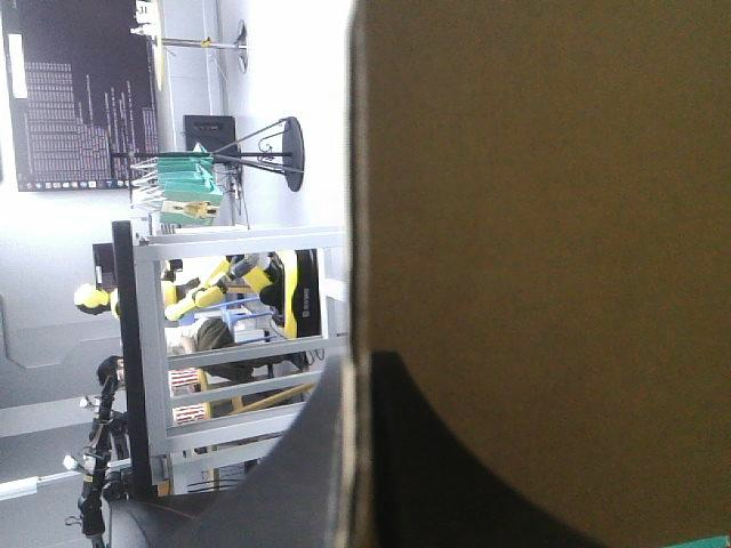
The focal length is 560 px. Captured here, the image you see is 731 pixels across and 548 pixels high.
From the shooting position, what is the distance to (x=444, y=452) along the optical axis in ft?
0.259

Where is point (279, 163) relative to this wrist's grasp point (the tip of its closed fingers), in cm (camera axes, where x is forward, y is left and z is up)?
(345.0, 51.9, 55.3)

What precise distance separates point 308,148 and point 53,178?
249.8 cm

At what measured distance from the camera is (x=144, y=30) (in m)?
4.543

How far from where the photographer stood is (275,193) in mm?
3846

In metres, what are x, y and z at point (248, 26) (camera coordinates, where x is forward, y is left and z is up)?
(4.241, 0.839, 1.639)

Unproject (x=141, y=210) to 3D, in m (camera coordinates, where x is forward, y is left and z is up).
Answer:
(3.271, 1.267, 0.205)

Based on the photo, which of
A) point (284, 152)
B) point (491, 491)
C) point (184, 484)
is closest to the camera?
point (491, 491)

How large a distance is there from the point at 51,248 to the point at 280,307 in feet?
7.602

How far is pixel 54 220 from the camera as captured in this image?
444.3cm

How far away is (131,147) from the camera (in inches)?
183.41

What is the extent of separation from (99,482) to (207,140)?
349.3 centimetres

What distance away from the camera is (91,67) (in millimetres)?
4541

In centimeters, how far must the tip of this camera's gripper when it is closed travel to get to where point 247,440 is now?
141.3

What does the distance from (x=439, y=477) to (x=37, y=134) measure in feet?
16.870

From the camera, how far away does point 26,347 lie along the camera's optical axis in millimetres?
4362

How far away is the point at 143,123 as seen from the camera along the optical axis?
15.343ft

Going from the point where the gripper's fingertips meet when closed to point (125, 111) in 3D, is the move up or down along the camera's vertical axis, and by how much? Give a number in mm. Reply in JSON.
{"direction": "up", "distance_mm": 1131}

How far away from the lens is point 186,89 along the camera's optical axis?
4.774 metres

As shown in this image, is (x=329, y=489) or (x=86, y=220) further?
(x=86, y=220)

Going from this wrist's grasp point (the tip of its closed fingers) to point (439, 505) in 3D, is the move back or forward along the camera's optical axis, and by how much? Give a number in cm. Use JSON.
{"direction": "back", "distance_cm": 5.4}

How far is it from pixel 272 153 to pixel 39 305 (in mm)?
2365

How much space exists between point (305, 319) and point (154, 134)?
8.495ft

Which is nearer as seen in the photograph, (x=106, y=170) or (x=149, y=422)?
(x=149, y=422)

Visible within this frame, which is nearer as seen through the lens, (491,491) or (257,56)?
(491,491)

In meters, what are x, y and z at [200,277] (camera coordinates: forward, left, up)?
(3.169, 0.899, -0.179)

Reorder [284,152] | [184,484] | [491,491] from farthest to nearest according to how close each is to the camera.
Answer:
[284,152]
[184,484]
[491,491]
